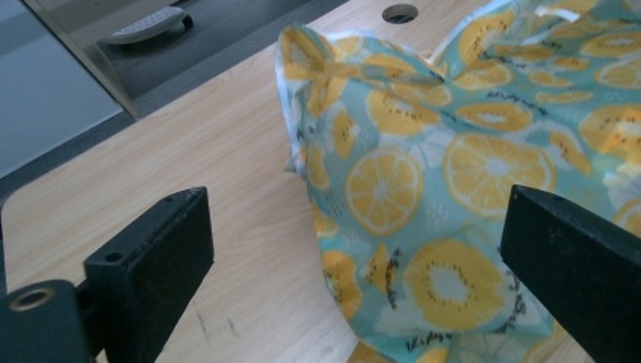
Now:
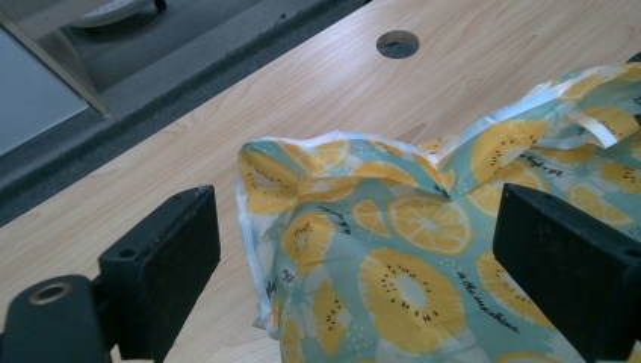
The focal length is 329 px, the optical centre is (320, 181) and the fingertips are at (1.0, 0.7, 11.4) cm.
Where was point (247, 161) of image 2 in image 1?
[289, 39]
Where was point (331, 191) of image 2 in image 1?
[348, 72]
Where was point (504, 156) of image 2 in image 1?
[483, 41]
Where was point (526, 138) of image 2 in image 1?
[498, 23]
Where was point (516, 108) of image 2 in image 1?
[488, 6]
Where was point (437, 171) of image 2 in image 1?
[433, 66]
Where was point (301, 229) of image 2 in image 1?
[323, 85]
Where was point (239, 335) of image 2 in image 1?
[272, 216]
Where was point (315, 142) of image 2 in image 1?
[337, 36]
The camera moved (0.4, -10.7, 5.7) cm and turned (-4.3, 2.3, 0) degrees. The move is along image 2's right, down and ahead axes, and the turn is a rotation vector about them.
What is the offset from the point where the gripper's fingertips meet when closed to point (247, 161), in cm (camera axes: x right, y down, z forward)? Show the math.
Same point in image 1: (289, 39)
Lens distortion: small
Without the rotation = (289, 39) rotated by (4.3, -2.3, 0) degrees = (274, 8)
Parallax in y = 8 - 161 = -153 px
Pixels from centre = 8 - 181 = -173 px
Depth = (focal length * move down - pixels from centre * move ahead) / parallax = (329 * (-10.7) - (-173) * 5.7) / (-153) = (-3520.3 - (-986.1)) / (-153) = -2534.2 / (-153) = 16.6 cm
Right of the camera = (x - centre x) * depth / focal length = (247 - 320) * 16.6 / 329 = -3.7 cm
Down from the camera = (y - centre y) * depth / focal length = (161 - 181) * 16.6 / 329 = -1.0 cm
Offset = (right, down, depth) - fingertips = (-3.7, -1.0, 16.6) - (1.0, 0.7, 11.4) = (-4.7, -1.7, 5.2) cm
Between the fingers? no
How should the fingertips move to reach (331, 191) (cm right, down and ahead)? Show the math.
Same point in image 1: (348, 72)
Lens distortion: small
Without the rotation = (348, 72) rotated by (4.3, -2.3, 0) degrees = (335, 44)
Parallax in y = 44 - 191 = -147 px
Pixels from centre = 44 - 181 = -137 px
Depth = (focal length * move down - pixels from centre * move ahead) / parallax = (329 * (-10.7) - (-137) * 5.7) / (-147) = (-3520.3 - (-780.9)) / (-147) = -2739.4 / (-147) = 18.6 cm
Right of the camera = (x - centre x) * depth / focal length = (331 - 320) * 18.6 / 329 = 0.6 cm
Down from the camera = (y - centre y) * depth / focal length = (191 - 181) * 18.6 / 329 = 0.6 cm
Offset = (right, down, depth) - fingertips = (0.6, 0.6, 18.6) - (1.0, 0.7, 11.4) = (-0.4, -0.1, 7.2) cm
Between the fingers? no
